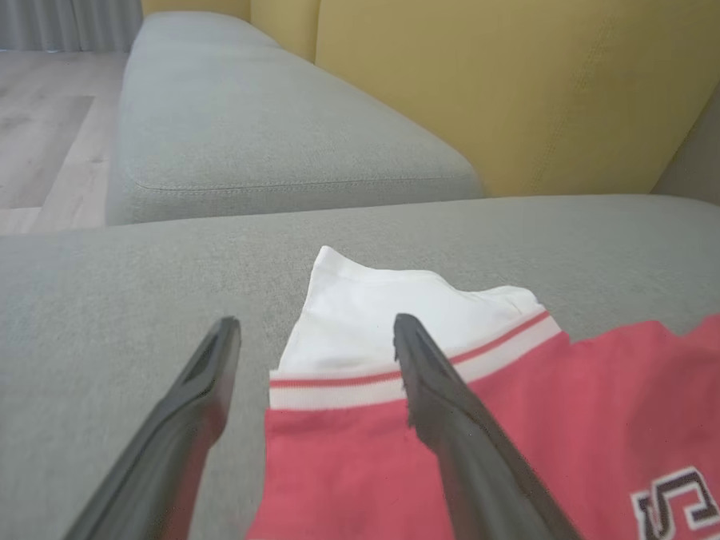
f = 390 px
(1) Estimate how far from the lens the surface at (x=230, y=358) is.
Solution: 0.089 meters
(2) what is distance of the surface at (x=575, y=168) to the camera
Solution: 0.642 meters
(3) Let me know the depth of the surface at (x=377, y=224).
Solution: 0.360 meters
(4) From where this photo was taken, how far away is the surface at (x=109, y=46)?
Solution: 2.824 meters
